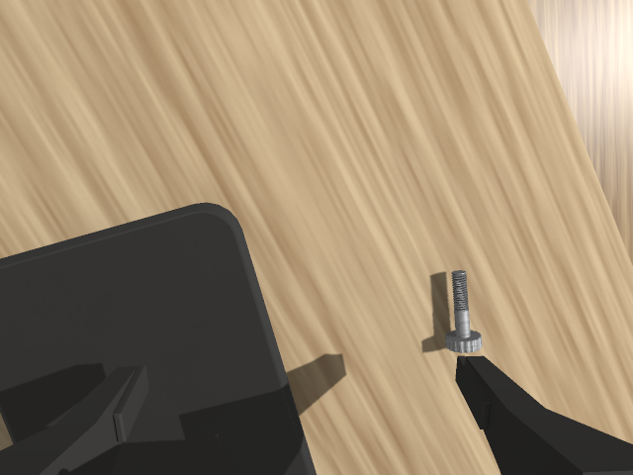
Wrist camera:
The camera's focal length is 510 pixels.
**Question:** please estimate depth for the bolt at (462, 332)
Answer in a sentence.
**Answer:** Along the camera's viewing axis, the bolt at (462, 332) is 0.137 metres out.

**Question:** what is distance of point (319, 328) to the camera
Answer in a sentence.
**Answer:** The distance from the camera to point (319, 328) comes out to 0.138 metres.

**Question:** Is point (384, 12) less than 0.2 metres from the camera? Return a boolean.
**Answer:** true

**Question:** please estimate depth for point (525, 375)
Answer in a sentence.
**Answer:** From the viewpoint of this photo, point (525, 375) is 0.149 metres away.

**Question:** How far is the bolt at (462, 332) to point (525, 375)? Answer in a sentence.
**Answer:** In the real scene, the bolt at (462, 332) and point (525, 375) are separated by 0.029 metres, point to point.

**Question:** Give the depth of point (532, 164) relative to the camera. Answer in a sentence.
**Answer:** Relative to the camera, point (532, 164) sits at a depth of 0.140 metres.

